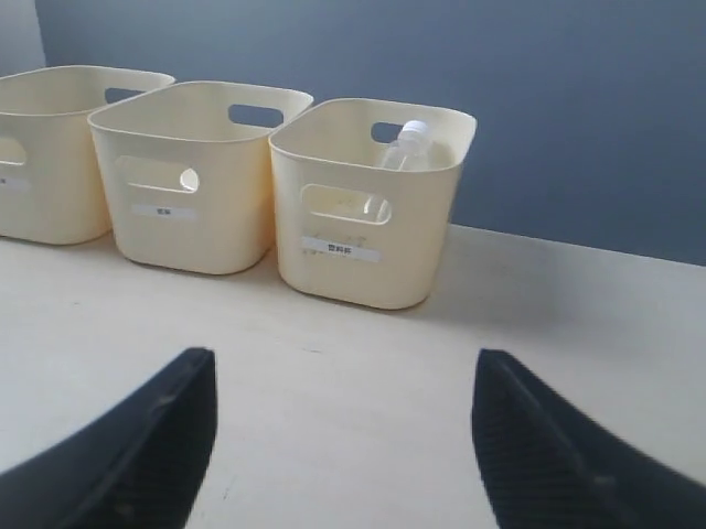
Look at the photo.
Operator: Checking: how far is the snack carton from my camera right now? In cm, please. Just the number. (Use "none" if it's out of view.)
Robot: none
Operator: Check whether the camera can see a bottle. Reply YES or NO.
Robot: YES
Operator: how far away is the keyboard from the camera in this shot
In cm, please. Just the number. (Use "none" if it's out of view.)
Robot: none
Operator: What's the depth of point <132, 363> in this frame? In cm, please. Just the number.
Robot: 42.2
